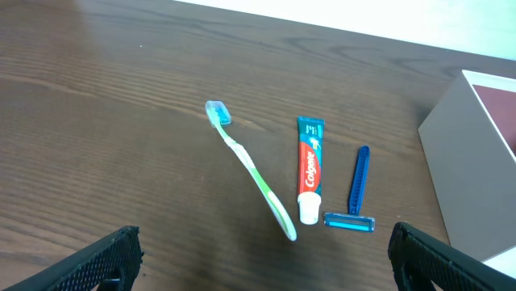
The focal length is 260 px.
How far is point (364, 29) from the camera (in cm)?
54.9
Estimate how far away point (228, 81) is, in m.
0.385
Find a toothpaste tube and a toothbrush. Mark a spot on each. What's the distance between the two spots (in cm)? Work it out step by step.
Toothpaste tube: at (310, 125), depth ≈ 31.7 cm
Toothbrush: at (218, 112), depth ≈ 31.8 cm
Offset in the image plane ≈ 11.3 cm
Depth offset = 31.8 − 31.7 = 0.1 cm
Straight-line distance = √(offset in the image plane² + depth offset²) = √(11.3² + 0.1²) = 11.3 cm
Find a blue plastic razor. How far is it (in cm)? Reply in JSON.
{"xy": [350, 221], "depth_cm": 24.2}
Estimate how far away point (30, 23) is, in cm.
44.5
